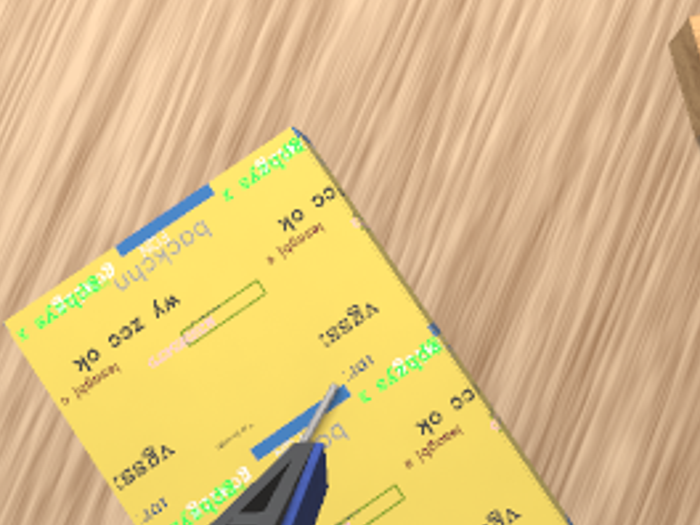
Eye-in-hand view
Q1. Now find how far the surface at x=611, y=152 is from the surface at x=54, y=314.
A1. The 3D distance between the surface at x=54, y=314 and the surface at x=611, y=152 comes to 235 mm.

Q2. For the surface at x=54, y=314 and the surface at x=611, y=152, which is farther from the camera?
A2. Seen from the camera, of the surface at x=54, y=314 and the surface at x=611, y=152 the further one is the surface at x=54, y=314.

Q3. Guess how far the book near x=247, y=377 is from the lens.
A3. The book near x=247, y=377 lies at roughly 244 mm from the camera.

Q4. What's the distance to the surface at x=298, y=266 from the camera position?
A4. The scene depth at the surface at x=298, y=266 is 240 mm.

